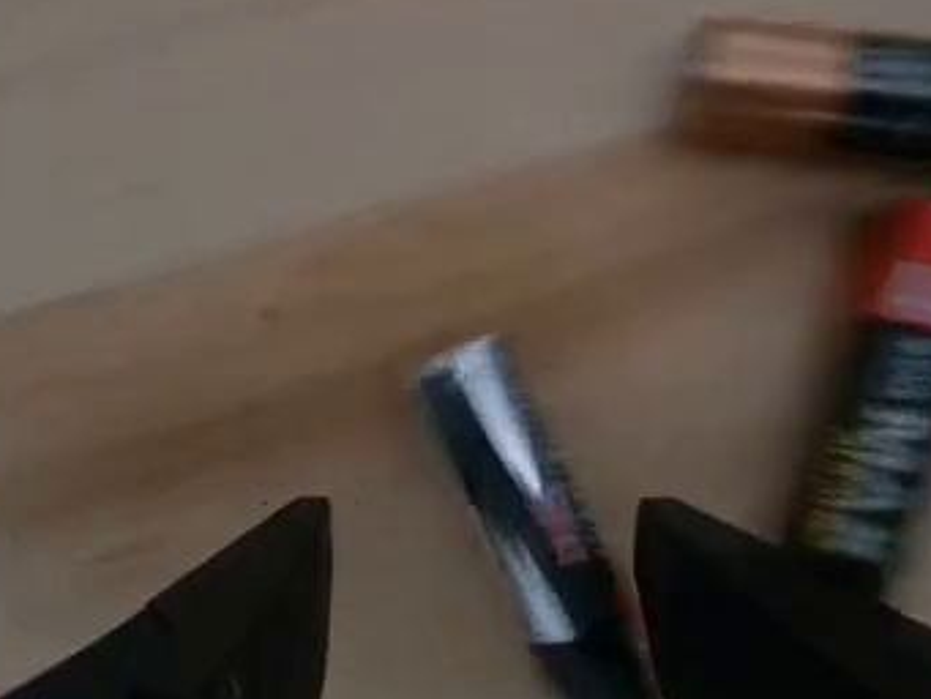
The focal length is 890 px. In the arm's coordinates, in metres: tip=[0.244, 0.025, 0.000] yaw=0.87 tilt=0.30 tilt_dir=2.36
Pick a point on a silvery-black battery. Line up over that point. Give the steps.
Silvery-black battery: at (533, 528)
Where the gripper would land: (483, 542)
Offset right in the picture ≈ 0.007 m
Offset up in the picture ≈ 0.002 m
Picture right, in the arm's axes = (cos(yaw), sin(yaw)) = (cos(0.87), sin(0.87)) = (0.645, 0.764)
Picture up, in the arm's axes = (-sin(yaw), cos(yaw)) = (-0.764, 0.645)
Move = offset right * picture right + offset up * picture up = 0.007 * (0.645, 0.764) + 0.002 * (-0.764, 0.645) = (0.003, 0.007) m
Goal = tip + move = (0.244, 0.025) + (0.003, 0.007) = (0.247, 0.032) m
Distance to move = sqrt(0.003^2 + 0.007^2) = 0.008 m
Lined up before the move (within 0.02 m)? 0.008 < 0.02, so yes
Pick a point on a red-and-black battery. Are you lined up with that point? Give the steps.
Red-and-black battery: at (905, 380)
Where the gripper would land: (483, 542)
Offset right in the picture ≈ 0.049 m
Offset up in the picture ≈ 0.020 m
Picture right, in the arm's axes = (cos(yaw), sin(yaw)) = (cos(0.87), sin(0.87)) = (0.645, 0.764)
Picture up, in the arm's axes = (-sin(yaw), cos(yaw)) = (-0.764, 0.645)
Move = offset right * picture right + offset up * picture up = 0.049 * (0.645, 0.764) + 0.020 * (-0.764, 0.645) = (0.016, 0.050) m
Goal = tip + move = (0.244, 0.025) + (0.016, 0.050) = (0.260, 0.075) m
Distance to move = sqrt(0.016^2 + 0.050^2) = 0.052 m
Lined up (within 0.02 m)? 0.052 >= 0.02, so no
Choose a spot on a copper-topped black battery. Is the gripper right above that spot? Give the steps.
Copper-topped black battery: at (905, 96)
Where the gripper would land: (483, 542)
Offset right in the picture ≈ 0.046 m
Offset up in the picture ≈ 0.052 m
Picture right, in the arm's axes = (cos(yaw), sin(yaw)) = (cos(0.87), sin(0.87)) = (0.645, 0.764)
Picture up, in the arm's axes = (-sin(yaw), cos(yaw)) = (-0.764, 0.645)
Move = offset right * picture right + offset up * picture up = 0.046 * (0.645, 0.764) + 0.052 * (-0.764, 0.645) = (-0.010, 0.069) m
Goal = tip + move = (0.244, 0.025) + (-0.010, 0.069) = (0.234, 0.094) m
Distance to move = sqrt((-0.010)^2 + 0.069^2) = 0.070 m
Lined up (within 0.02 m)? 0.070 >= 0.02, so no
